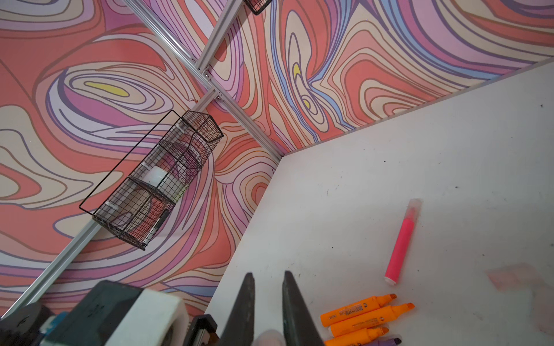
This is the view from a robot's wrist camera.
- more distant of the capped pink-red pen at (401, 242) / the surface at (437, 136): The surface at (437, 136).
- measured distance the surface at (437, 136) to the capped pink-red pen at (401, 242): 8.7 inches.
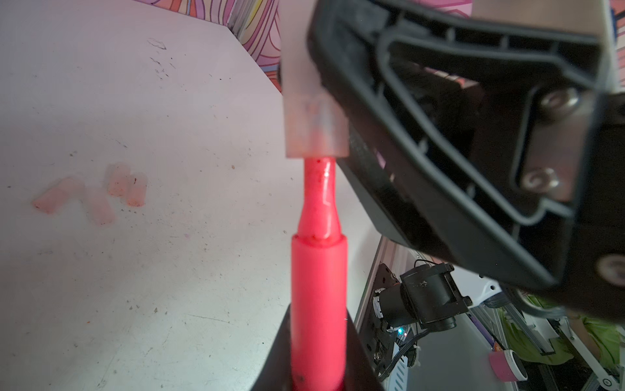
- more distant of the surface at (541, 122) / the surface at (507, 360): The surface at (507, 360).
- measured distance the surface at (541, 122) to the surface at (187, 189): 13.4 inches.
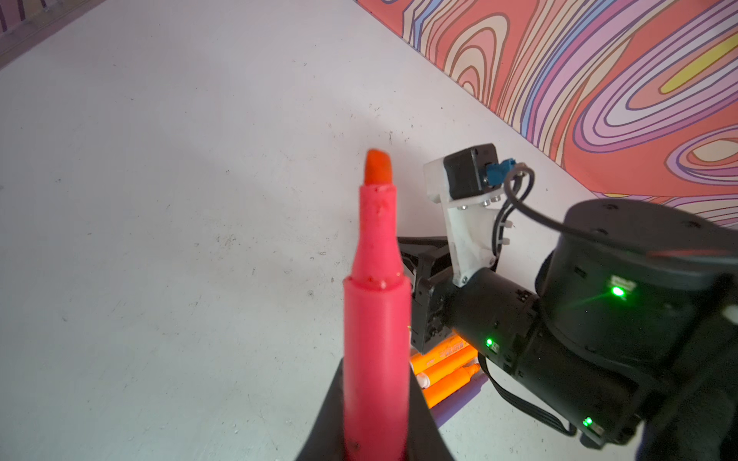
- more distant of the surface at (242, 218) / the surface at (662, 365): The surface at (242, 218).
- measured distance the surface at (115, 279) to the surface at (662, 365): 12.8 inches.
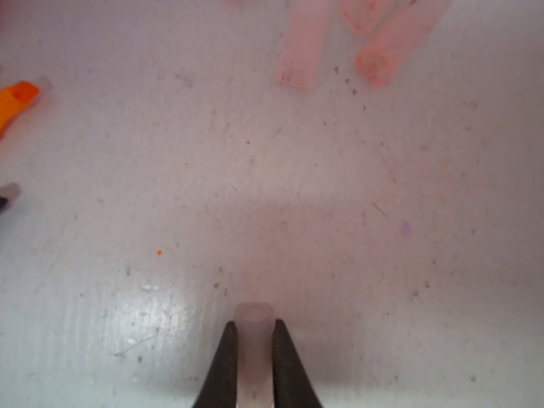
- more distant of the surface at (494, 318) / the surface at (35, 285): The surface at (494, 318).
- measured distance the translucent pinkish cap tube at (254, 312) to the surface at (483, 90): 5.2 inches.
